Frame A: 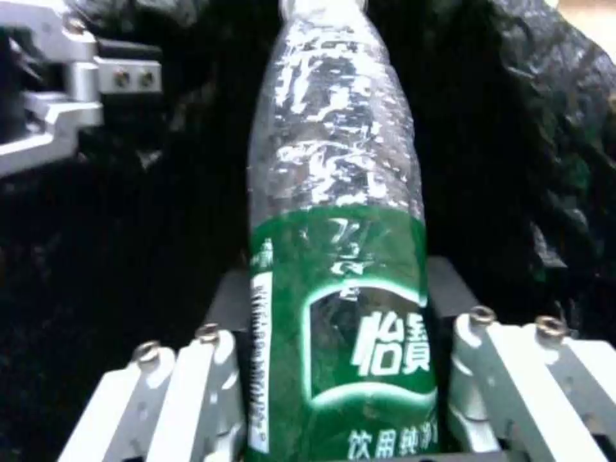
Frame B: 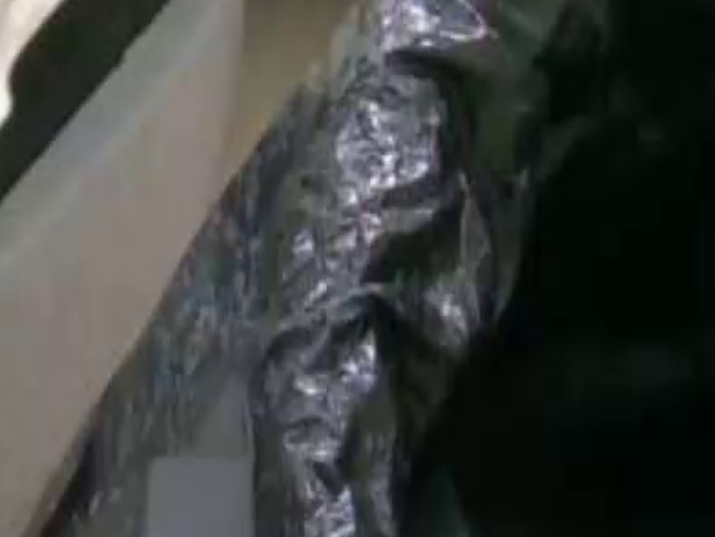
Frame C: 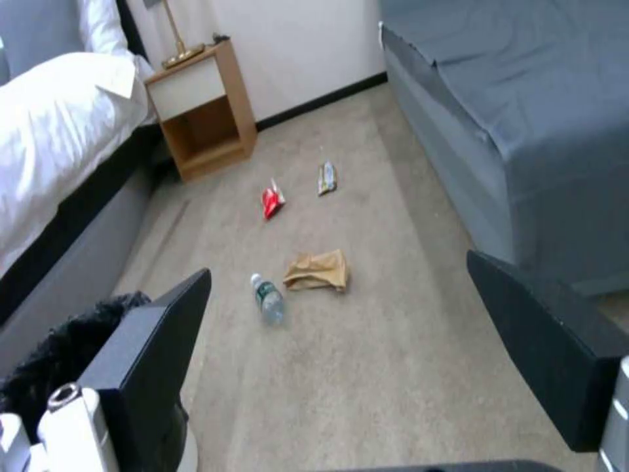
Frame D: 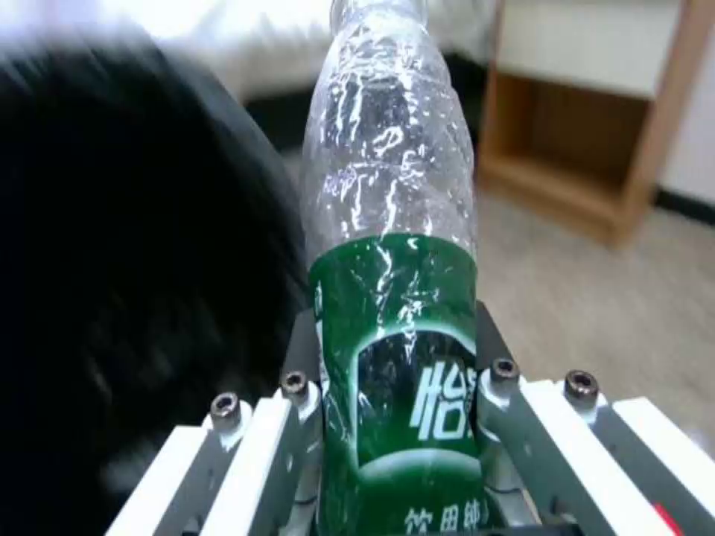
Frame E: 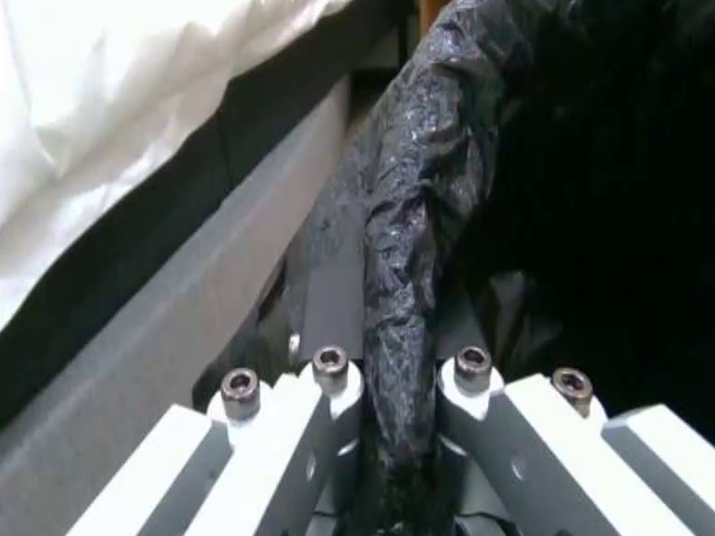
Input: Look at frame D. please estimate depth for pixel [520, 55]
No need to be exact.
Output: 922 millimeters
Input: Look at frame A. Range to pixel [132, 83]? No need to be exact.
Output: 153 millimeters
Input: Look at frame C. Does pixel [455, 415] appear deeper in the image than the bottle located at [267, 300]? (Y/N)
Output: N
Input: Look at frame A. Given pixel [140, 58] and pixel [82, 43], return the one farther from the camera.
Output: pixel [140, 58]
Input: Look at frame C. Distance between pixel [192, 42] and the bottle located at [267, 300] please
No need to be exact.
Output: 1493 millimeters
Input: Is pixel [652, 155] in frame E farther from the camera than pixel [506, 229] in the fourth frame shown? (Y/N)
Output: N
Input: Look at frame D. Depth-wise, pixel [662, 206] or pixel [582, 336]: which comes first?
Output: pixel [582, 336]
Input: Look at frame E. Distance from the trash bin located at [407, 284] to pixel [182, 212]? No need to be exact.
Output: 428 millimeters
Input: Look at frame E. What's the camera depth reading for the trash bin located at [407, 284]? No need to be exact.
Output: 102 millimeters
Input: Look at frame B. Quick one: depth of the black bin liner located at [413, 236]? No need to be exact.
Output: 119 millimeters
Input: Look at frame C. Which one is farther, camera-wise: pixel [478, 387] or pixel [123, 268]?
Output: pixel [123, 268]
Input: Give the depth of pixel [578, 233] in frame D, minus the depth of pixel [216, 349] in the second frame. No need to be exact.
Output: 766 millimeters
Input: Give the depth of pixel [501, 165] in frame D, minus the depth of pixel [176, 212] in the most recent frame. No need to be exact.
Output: 592 millimeters
